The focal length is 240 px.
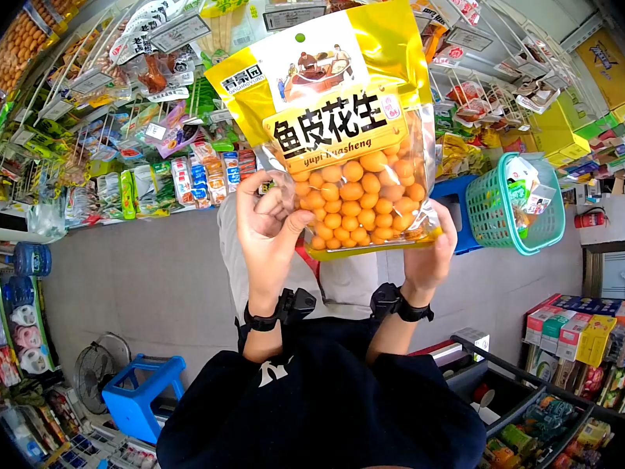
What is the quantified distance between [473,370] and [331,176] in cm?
118.1

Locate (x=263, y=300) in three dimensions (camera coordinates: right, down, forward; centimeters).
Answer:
(-5.5, 7.5, 26.4)

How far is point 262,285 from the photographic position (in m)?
0.252

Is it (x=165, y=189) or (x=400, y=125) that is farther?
(x=165, y=189)

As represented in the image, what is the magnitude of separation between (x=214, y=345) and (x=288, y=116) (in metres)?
1.246

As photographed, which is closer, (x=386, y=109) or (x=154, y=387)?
(x=386, y=109)

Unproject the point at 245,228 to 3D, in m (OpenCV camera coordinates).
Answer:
(-0.065, -0.006, 0.229)

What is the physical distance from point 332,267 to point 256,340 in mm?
292

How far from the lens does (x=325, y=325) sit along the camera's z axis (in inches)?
18.85

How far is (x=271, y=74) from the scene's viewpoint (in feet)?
0.510

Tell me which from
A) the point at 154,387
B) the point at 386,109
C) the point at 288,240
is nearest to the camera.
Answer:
the point at 386,109

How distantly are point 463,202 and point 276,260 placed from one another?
2.658 feet

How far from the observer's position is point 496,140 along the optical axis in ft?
2.572

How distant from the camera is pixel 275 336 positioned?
361 mm

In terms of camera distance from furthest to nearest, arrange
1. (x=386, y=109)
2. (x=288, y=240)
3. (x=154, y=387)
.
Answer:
(x=154, y=387) > (x=288, y=240) > (x=386, y=109)

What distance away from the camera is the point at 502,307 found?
3.717ft

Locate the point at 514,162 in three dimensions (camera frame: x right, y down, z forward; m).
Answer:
(0.637, -0.225, 0.535)

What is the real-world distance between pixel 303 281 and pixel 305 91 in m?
0.491

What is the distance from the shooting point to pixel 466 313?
3.920 feet

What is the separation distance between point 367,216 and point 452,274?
48.00 inches

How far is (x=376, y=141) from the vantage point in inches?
6.58

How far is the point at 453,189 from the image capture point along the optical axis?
0.833 m

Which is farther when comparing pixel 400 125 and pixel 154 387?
pixel 154 387
